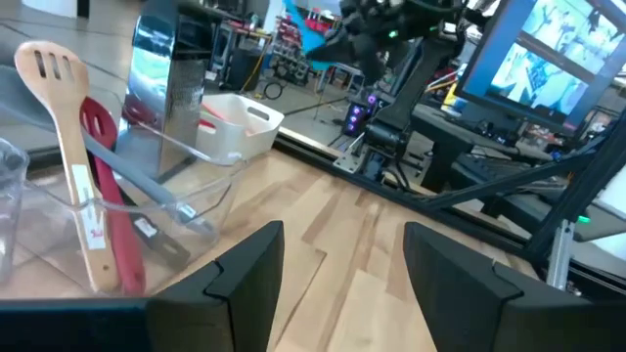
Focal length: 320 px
On a round trip from its current spot to the slotted wooden spatula @ (x=65, y=117) and back, does the gripper's return leg head left in the camera view?
A) no
B) yes
A
If a plan requires the red spatula @ (x=106, y=186) to be left of the gripper in the camera view, is that requirement met?
A) no
B) yes
B
If the image were mirrored left to right before planning, on which side, left or right, would the slotted wooden spatula @ (x=65, y=117) appear?
A) left
B) right
B
